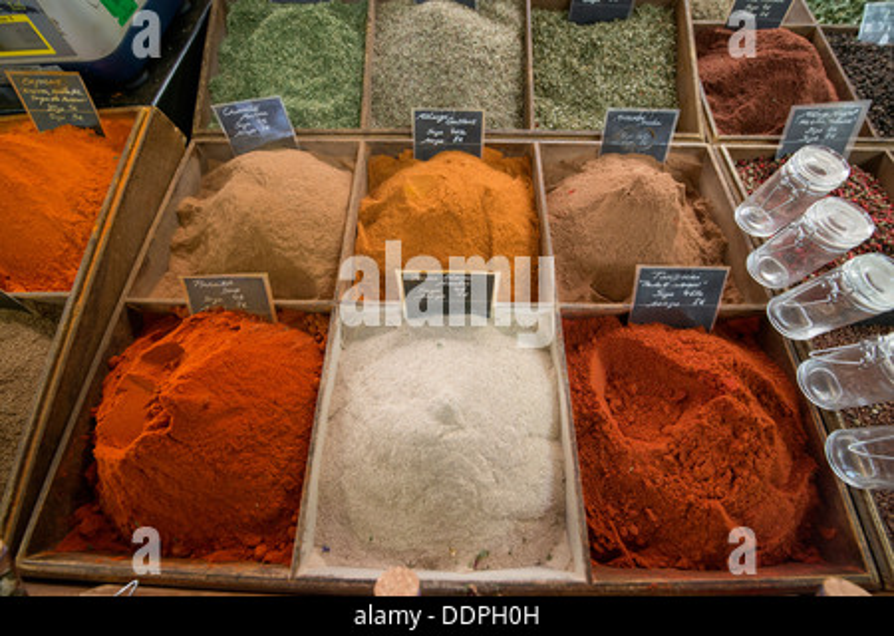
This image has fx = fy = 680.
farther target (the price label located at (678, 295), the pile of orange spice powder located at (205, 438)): The price label
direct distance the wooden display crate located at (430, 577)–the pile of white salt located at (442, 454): 12.0 cm
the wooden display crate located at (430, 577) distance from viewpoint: 65.3 cm
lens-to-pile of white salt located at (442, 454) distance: 70.5 cm
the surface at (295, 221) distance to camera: 90.6 cm
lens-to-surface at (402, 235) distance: 90.6 cm
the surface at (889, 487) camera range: 69.5 cm
